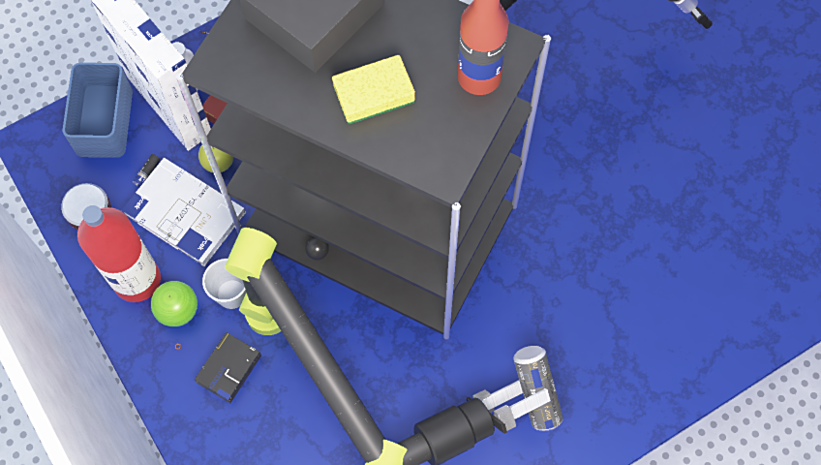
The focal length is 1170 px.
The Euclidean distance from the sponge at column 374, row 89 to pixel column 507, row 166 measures 0.5 m.
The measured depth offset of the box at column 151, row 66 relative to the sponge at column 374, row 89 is 0.4 m.
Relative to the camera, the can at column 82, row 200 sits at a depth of 2.2 m.
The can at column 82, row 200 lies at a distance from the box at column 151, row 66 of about 0.3 m.
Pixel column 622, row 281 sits 2.1 m from the camera.
